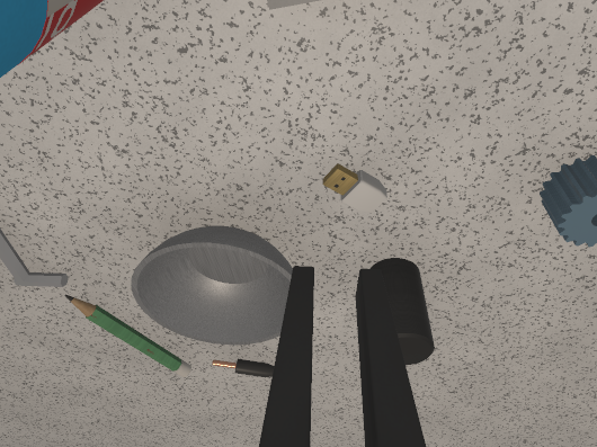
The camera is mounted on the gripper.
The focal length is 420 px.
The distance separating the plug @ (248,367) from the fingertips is 8 in.
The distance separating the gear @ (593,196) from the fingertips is 5 in.
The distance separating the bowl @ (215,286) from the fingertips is 5 in.
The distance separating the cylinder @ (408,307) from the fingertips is 3 in.
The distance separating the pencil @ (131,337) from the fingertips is 8 in.
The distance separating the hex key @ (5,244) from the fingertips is 8 in.
